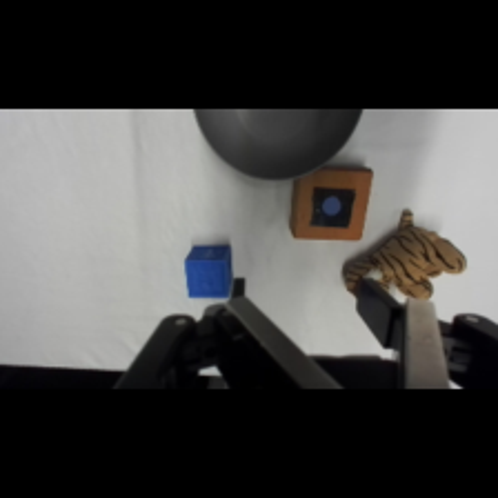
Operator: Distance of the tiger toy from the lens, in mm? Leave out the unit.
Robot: 338
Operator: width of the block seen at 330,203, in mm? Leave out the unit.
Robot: 92
